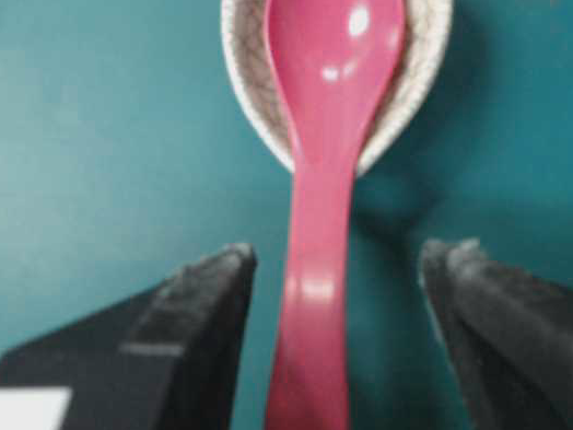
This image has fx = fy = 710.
Query: Which sits in front relative to the camera, the speckled dish seen at (249, 94) or the spoon seen at (315, 237)?
A: the speckled dish
B: the spoon
Result: B
Query: Estimate the camera's range to the point at (11, 19).
A: 24cm
B: 40cm
C: 67cm
Result: A
Query: For this image, determine the depth of the point at (79, 60).
A: 23cm
B: 41cm
Result: A
Query: Please determine whether the point at (301, 283) is closer to the camera than the point at (392, 327).
A: Yes
B: No
Result: A
Query: what depth is the point at (462, 421) at
A: 18cm
B: 10cm
Result: A
